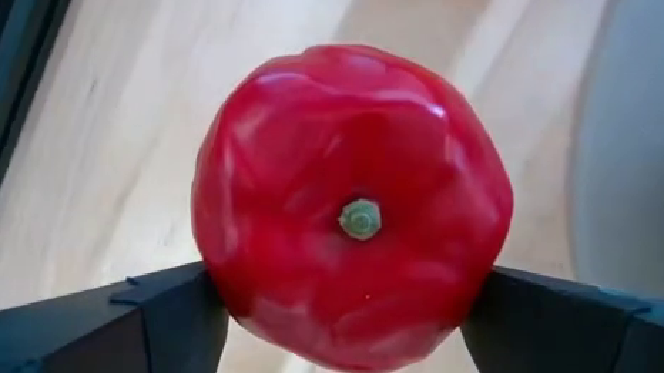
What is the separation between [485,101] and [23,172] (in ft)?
0.65

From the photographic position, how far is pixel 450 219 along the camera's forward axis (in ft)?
0.28

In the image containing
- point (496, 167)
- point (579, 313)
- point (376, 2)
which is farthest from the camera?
point (376, 2)

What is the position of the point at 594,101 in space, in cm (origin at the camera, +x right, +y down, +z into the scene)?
(10.2, -3.3, 18.6)

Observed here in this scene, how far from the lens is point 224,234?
0.280 feet

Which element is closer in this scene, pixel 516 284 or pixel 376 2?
pixel 516 284

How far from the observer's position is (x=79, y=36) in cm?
18.8

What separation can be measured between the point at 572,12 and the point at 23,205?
24.2 cm

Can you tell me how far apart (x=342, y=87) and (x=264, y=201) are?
0.079 feet

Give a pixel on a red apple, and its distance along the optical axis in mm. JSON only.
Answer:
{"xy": [355, 207], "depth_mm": 81}

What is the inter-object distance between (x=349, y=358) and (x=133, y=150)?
143mm

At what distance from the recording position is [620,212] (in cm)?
19.1

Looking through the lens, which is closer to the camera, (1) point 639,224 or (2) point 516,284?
(2) point 516,284

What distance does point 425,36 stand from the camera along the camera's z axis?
0.605ft

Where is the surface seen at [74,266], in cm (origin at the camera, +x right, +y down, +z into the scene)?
(-11.7, 3.7, 20.2)

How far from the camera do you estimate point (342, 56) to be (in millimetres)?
87

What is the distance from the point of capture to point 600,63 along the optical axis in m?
0.18

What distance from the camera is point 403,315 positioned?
0.09m
